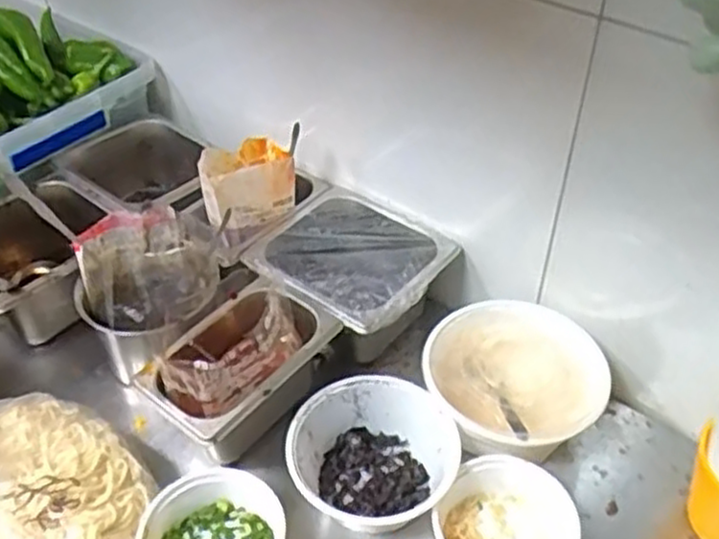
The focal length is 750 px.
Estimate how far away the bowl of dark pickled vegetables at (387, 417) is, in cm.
66.2
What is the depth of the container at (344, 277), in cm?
79.2
